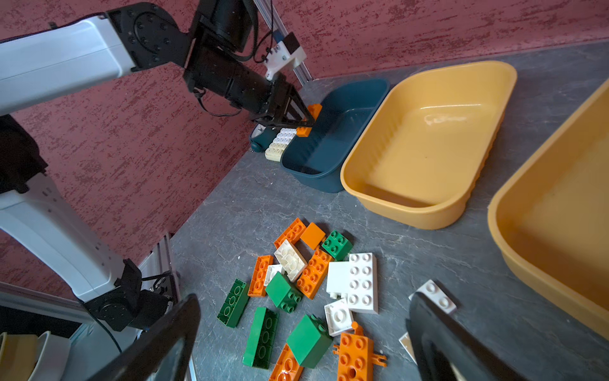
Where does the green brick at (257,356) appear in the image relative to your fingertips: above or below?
below
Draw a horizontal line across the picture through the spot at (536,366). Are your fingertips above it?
yes
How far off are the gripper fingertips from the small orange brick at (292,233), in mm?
298 millimetres
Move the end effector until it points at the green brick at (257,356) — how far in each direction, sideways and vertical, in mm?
left: 59 millimetres / down: 224 millimetres
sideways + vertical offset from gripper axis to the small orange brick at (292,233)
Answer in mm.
left: 17 millimetres / down: 158 millimetres
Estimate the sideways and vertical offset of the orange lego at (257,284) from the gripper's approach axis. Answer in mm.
left: 77 millimetres / down: 218 millimetres
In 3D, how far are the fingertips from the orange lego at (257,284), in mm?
304 millimetres
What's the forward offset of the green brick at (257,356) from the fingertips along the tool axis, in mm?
96 millimetres
